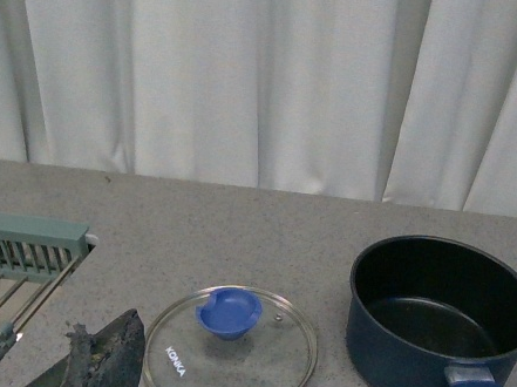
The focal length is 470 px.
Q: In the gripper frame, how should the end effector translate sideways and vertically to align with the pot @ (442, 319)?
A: Go 152 mm right and 258 mm down.
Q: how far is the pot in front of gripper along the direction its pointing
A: That'd be 316 mm.
